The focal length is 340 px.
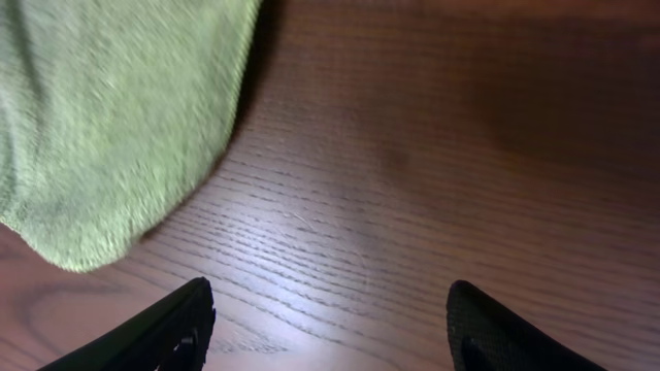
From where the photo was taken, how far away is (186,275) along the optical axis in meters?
0.194

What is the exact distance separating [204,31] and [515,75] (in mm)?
145

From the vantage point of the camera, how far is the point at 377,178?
0.159 metres

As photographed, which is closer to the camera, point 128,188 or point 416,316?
point 416,316

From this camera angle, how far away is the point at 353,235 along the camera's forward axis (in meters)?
0.167

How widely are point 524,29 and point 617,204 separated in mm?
82

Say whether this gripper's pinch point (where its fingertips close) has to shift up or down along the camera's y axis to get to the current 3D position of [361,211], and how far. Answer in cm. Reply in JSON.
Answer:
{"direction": "up", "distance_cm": 2.1}

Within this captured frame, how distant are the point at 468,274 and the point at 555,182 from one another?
55 millimetres

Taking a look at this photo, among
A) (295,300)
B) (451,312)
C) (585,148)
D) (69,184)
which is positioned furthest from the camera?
(69,184)

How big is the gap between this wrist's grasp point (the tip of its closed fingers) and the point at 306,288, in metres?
0.086

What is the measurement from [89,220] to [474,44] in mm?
233

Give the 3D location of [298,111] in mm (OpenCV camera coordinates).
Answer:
(-14, -35, 162)

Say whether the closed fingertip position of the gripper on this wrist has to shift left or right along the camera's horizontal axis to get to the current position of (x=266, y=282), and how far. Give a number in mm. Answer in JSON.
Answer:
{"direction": "left", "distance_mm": 33}

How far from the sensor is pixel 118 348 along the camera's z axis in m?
0.060

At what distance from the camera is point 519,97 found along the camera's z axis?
0.458 feet

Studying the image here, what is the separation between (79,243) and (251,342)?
0.411 feet

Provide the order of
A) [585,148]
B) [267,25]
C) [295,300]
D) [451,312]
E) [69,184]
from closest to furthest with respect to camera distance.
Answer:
[451,312] < [585,148] < [267,25] < [295,300] < [69,184]

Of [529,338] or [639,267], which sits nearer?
[529,338]

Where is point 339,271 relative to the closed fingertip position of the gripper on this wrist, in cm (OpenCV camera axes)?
(0.7, 1.0, 7.7)

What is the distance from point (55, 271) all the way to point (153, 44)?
0.164 metres

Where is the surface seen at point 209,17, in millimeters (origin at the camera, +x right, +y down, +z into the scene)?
(-58, -82, 163)

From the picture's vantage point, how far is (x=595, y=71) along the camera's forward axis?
0.132 meters

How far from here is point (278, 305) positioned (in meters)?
0.183

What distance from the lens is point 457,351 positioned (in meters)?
0.095

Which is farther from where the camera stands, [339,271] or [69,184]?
[69,184]

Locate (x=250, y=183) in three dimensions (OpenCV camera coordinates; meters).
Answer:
(-0.040, 0.000, 0.175)

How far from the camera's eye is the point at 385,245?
6.45 inches
